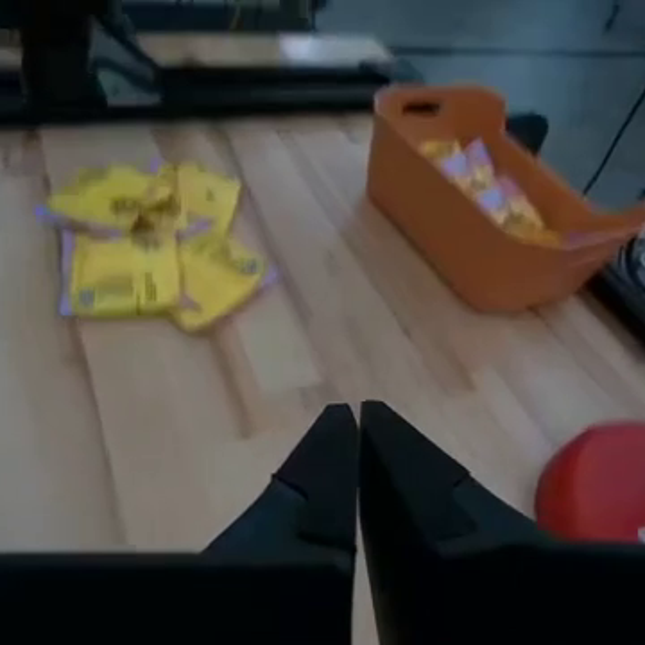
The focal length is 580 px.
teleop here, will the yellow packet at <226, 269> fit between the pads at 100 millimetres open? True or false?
True.
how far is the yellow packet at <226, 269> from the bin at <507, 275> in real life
190 millimetres.
